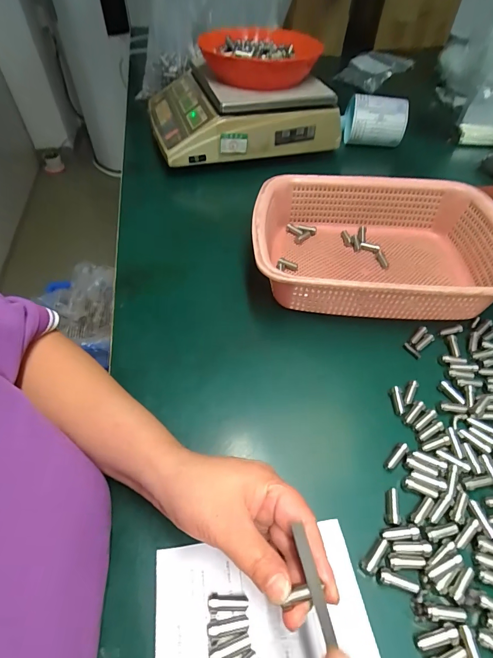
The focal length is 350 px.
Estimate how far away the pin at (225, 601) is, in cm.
23.6
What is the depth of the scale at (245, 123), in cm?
67.8
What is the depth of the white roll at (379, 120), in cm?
69.5
